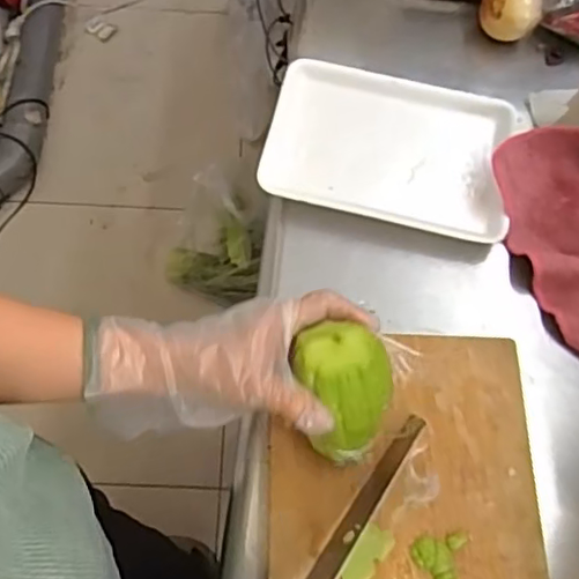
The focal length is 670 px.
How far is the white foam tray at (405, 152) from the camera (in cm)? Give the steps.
Endpoints: (257, 166), (507, 222)
Real size ≈ 23.7 cm
Size in the image = sqrt((507 - 257)^2 + (222 - 166)^2) = 256 px
Depth = focal length * real size / size in the image = 670 * 23.7 / 256 = 62.0 cm
